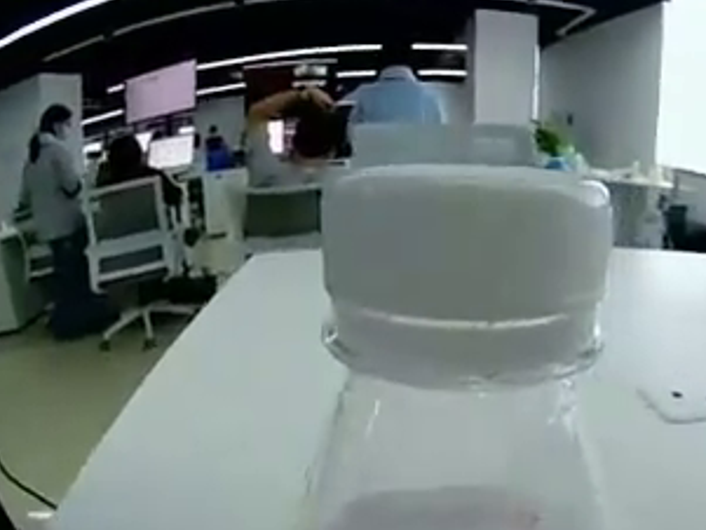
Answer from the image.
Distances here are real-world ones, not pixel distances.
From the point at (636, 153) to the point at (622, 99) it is 0.7 meters.
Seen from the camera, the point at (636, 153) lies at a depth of 4.1 meters.
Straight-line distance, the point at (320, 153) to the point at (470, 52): 3.9 meters.
